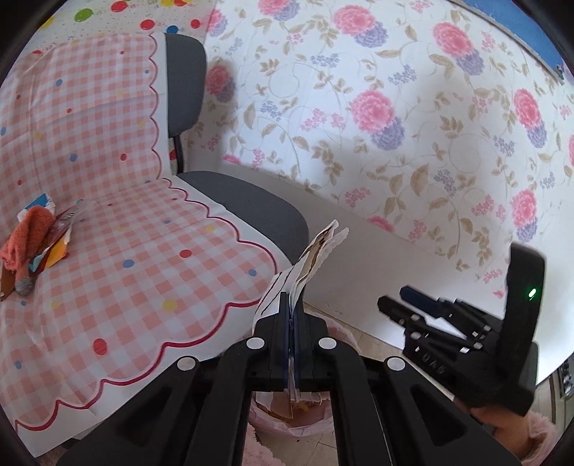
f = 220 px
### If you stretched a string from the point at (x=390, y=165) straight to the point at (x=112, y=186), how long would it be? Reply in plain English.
The segment joining the point at (x=390, y=165) and the point at (x=112, y=186) has a length of 62.1 centimeters.

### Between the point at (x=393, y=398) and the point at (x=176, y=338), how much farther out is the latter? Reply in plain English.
From the camera, the point at (x=176, y=338) is more distant than the point at (x=393, y=398) by 11.6 centimeters.

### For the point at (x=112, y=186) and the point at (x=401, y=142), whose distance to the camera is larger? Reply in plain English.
Between the point at (x=112, y=186) and the point at (x=401, y=142), the more distant from the lens is the point at (x=401, y=142).

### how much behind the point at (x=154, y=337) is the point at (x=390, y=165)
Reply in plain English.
The depth gap between the point at (x=154, y=337) and the farther point at (x=390, y=165) is 31.9 centimeters.

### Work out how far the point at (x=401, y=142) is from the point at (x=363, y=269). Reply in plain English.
Straight-line distance, the point at (x=401, y=142) to the point at (x=363, y=269): 38.3 centimeters.

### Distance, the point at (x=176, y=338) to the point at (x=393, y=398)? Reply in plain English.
The point at (x=176, y=338) and the point at (x=393, y=398) sit about 17.9 centimeters from each other.

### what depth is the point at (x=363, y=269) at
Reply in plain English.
From where the picture was taken, the point at (x=363, y=269) is about 64.3 centimeters away.

